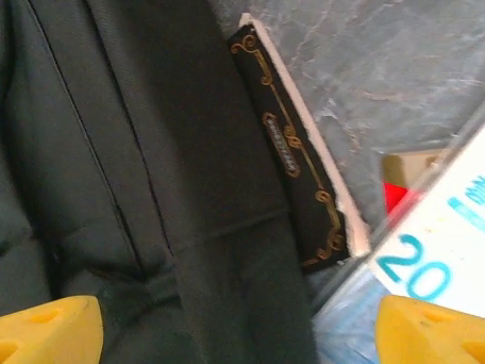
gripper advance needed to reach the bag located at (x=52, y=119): 5 inches.
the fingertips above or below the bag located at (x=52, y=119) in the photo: Below.
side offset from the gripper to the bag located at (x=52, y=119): Left by 4 inches.
